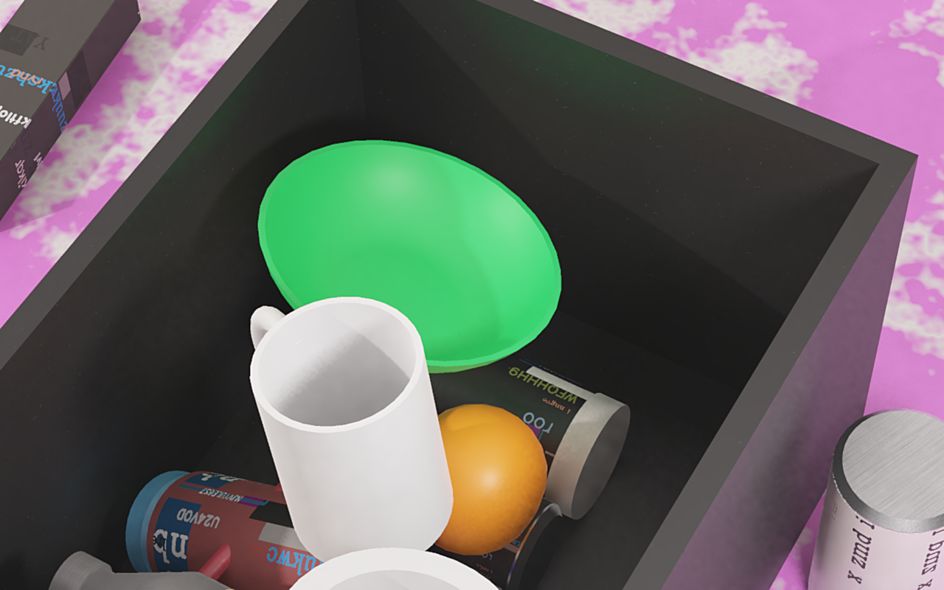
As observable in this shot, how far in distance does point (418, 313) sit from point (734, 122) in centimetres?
17.1

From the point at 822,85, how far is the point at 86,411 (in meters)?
0.506

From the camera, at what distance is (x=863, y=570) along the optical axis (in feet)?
3.481

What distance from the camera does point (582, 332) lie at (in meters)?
1.233

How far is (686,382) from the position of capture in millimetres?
1213

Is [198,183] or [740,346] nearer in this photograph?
[198,183]

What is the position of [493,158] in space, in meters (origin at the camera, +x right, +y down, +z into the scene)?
(0.011, -0.069, 1.169)

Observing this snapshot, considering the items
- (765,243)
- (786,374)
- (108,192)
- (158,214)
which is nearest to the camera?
(786,374)

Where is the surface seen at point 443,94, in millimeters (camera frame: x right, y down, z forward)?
(-14, -100, 1150)

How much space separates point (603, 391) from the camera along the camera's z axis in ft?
3.971

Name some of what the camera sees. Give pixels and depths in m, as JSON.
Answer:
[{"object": "mug", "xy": [365, 460], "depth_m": 0.934}]

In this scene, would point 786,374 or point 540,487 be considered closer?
point 786,374

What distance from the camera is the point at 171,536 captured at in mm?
1069

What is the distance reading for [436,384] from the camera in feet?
3.753

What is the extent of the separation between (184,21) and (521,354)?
317 millimetres

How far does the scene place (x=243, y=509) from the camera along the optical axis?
1050 mm

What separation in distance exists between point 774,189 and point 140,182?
0.291 meters

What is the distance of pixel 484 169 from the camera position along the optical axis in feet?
3.872
